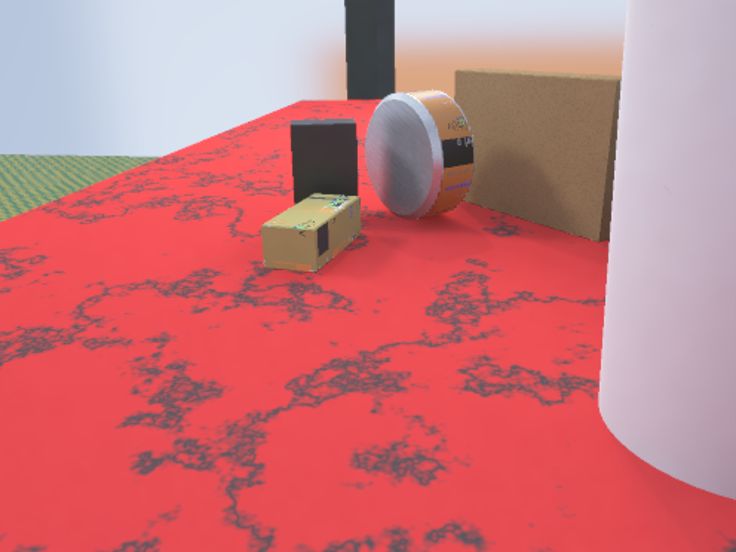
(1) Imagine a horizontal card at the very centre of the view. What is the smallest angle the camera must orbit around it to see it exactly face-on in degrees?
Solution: 69°
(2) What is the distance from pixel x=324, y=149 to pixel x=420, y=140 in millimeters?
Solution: 64 millimeters
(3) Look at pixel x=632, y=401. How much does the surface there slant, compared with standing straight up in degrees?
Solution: 3°
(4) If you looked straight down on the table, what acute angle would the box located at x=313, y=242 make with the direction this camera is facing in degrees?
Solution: 19°
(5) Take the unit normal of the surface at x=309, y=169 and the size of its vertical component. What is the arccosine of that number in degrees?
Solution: 90°
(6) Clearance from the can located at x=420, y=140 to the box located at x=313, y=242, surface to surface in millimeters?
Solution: 39 millimeters
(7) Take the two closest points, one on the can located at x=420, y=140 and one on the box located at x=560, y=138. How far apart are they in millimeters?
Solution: 33 millimeters
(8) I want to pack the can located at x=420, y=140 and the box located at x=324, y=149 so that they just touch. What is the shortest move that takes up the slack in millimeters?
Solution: 13 millimeters
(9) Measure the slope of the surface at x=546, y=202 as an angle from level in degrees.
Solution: 90°
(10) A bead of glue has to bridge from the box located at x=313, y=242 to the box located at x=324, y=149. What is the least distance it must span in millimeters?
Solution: 16 millimeters
